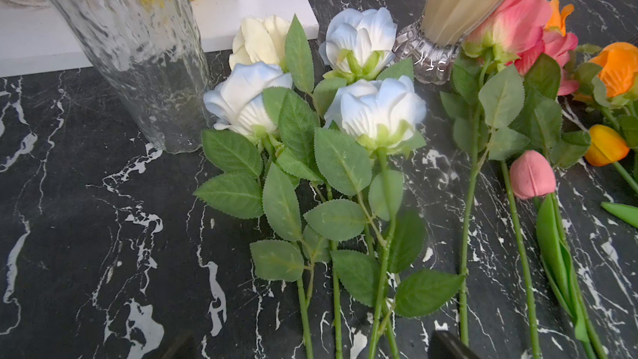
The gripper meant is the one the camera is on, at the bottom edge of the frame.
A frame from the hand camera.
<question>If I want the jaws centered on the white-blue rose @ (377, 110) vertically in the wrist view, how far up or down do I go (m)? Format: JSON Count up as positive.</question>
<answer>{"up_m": 0.061}</answer>
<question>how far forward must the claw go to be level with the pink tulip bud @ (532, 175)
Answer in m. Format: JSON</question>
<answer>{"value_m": 0.165}</answer>
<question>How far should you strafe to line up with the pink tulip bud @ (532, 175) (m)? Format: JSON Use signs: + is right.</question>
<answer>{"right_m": 0.213}</answer>
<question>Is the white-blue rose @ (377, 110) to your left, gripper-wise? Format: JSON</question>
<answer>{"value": false}</answer>
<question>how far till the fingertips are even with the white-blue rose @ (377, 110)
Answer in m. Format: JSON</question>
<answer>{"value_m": 0.144}</answer>
